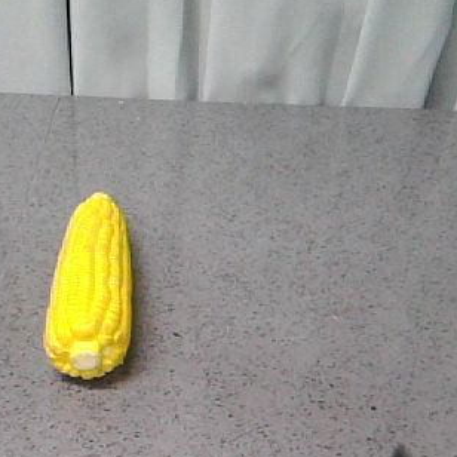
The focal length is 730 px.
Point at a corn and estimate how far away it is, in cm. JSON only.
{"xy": [86, 336], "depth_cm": 40.3}
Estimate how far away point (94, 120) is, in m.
0.697
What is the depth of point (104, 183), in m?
0.608
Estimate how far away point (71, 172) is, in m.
0.620
